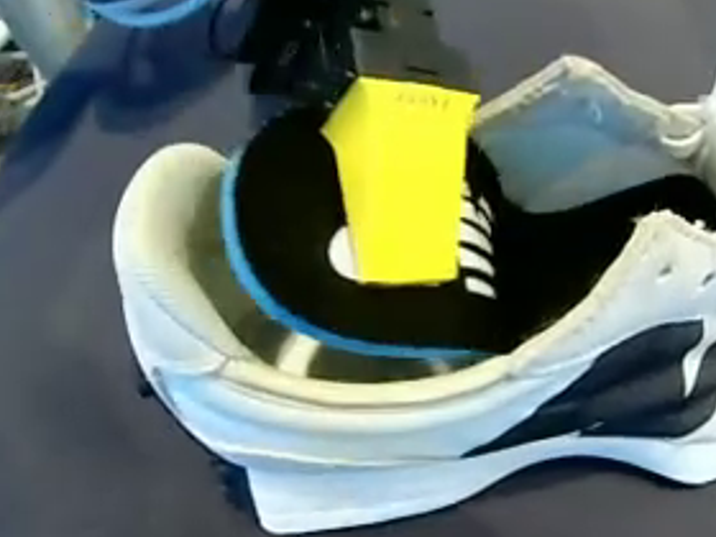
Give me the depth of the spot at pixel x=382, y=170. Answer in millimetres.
About 103 millimetres.

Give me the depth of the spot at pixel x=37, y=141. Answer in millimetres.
About 332 millimetres.

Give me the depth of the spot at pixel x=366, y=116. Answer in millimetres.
About 101 millimetres.

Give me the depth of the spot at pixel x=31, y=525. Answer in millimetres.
About 188 millimetres.

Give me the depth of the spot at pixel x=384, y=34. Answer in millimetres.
About 104 millimetres.

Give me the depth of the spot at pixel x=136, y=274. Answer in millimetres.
About 107 millimetres.

